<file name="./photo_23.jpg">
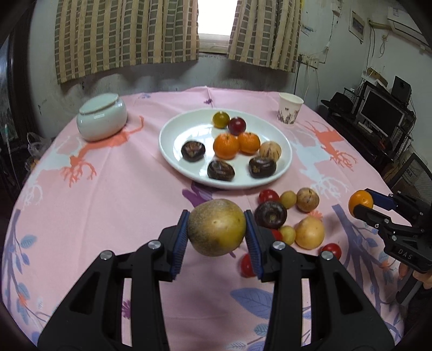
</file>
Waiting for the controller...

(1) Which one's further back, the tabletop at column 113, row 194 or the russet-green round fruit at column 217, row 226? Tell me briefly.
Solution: The tabletop is farther.
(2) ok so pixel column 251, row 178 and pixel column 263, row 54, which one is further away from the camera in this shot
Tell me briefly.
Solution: That's pixel column 263, row 54.
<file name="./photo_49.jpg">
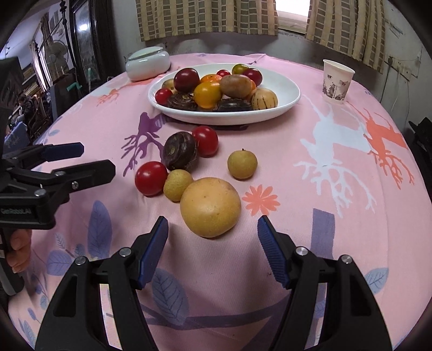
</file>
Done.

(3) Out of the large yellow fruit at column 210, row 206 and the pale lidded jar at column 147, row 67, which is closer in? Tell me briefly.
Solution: The large yellow fruit is in front.
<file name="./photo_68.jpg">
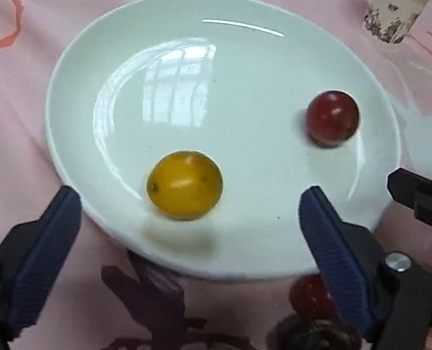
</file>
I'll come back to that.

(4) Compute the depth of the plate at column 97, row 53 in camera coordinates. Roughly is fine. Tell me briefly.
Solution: It's 25 centimeters away.
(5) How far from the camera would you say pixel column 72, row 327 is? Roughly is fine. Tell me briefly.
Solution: It's about 17 centimeters away.
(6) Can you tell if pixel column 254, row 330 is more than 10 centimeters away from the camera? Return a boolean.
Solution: true
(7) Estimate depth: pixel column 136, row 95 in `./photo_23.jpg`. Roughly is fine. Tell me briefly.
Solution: About 50 centimeters from the camera.
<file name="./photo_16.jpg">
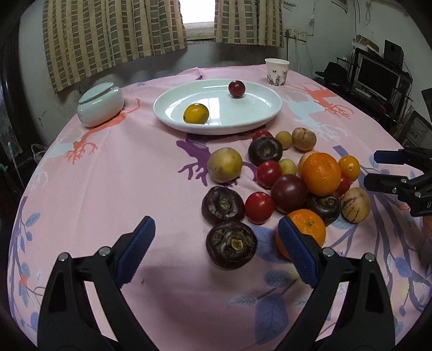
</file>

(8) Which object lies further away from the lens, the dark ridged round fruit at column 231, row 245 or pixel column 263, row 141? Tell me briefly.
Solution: Looks like pixel column 263, row 141.
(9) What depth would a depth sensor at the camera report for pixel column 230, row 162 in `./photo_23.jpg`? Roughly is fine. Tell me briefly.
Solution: The depth is 30 centimeters.
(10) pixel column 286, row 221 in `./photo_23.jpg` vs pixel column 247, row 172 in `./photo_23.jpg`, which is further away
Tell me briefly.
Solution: Probably pixel column 247, row 172 in `./photo_23.jpg`.
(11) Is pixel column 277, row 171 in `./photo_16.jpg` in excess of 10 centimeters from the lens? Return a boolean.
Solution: true
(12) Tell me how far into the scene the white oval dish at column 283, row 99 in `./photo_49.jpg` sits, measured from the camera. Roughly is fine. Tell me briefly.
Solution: Somewhere near 23 centimeters.
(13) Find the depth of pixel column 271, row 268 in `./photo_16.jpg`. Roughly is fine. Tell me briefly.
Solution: Around 12 centimeters.
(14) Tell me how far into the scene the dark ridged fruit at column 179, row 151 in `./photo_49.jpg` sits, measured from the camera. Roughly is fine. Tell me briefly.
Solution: Roughly 15 centimeters.
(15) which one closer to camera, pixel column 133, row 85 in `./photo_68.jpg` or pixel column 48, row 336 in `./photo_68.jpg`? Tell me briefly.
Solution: Pixel column 48, row 336 in `./photo_68.jpg` is nearer the lens.
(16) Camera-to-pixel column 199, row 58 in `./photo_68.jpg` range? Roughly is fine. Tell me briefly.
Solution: That's 28 centimeters.
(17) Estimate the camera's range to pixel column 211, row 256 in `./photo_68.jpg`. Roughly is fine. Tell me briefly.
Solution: Depth: 19 centimeters.
